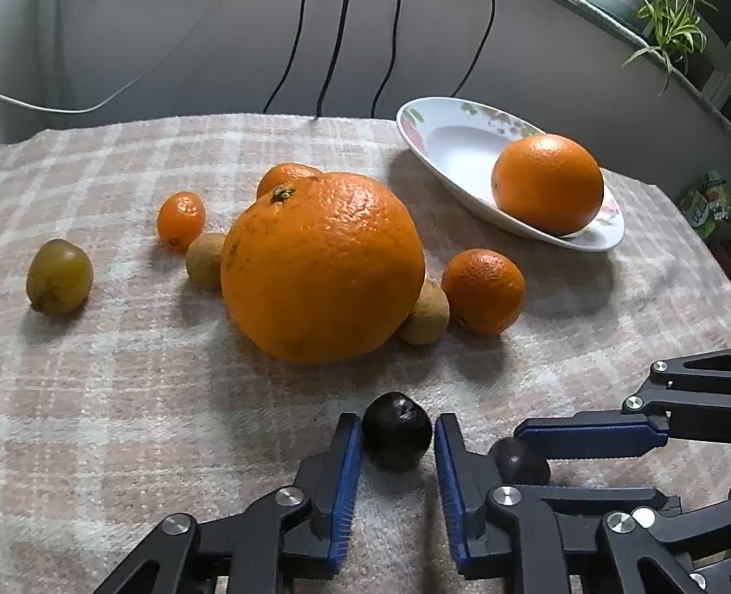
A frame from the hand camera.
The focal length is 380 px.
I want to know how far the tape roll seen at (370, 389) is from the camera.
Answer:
I'd need a view that shows the tape roll, and this one doesn't.
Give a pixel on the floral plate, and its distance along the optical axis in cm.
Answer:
(449, 135), 26.8 cm
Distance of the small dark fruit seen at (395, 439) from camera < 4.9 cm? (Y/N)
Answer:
N
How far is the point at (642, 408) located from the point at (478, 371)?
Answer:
About 7.3 cm.
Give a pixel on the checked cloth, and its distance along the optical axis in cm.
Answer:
(99, 412), 10.9 cm
